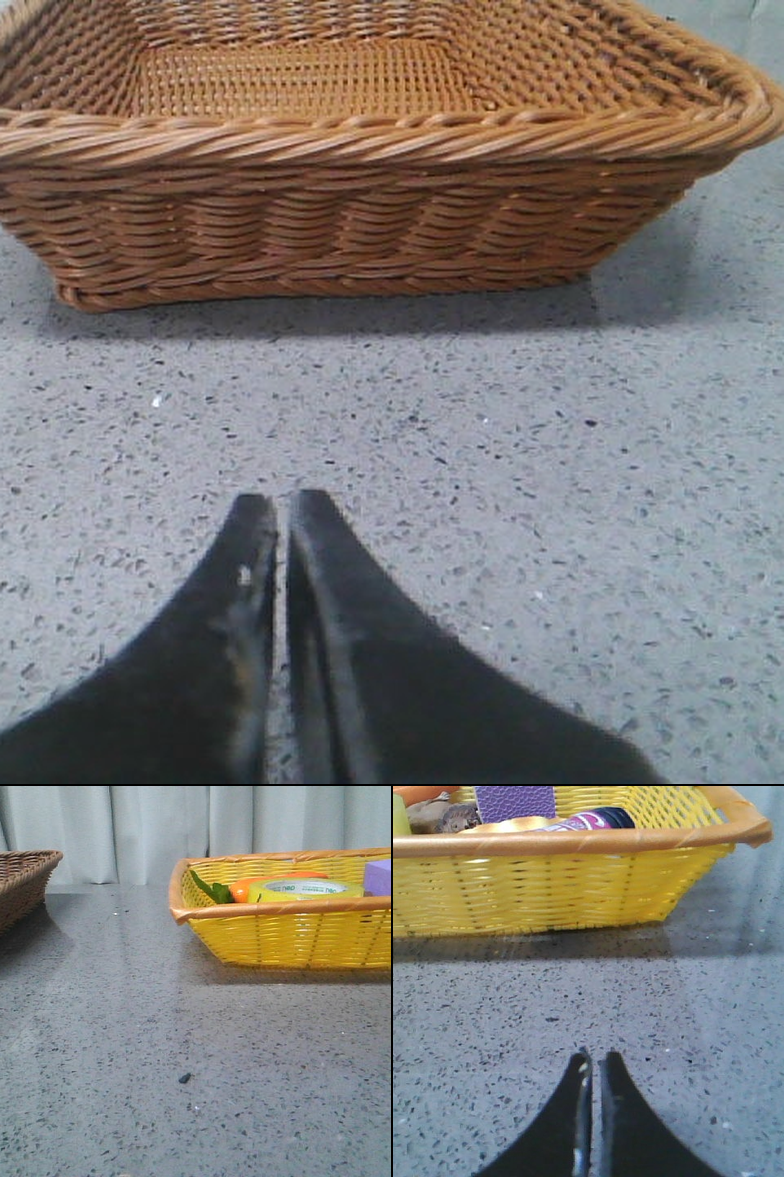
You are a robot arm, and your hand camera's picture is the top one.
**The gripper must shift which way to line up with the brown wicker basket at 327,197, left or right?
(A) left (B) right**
B

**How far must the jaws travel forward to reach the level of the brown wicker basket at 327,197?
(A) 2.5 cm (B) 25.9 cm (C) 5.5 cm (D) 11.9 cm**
D

